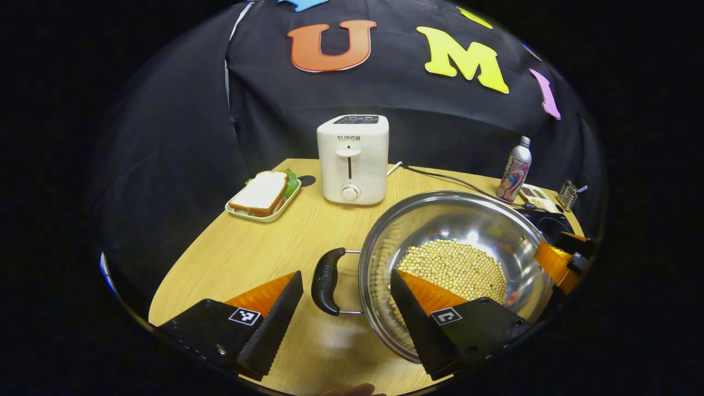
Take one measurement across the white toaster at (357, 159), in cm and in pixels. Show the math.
Physical size ≈ 10.8 cm
Edges: (319, 159), (387, 159)
Size in pixels = 387 − 319 = 68 px
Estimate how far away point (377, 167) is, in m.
0.270
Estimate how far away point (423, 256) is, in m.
0.214
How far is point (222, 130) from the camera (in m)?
0.462
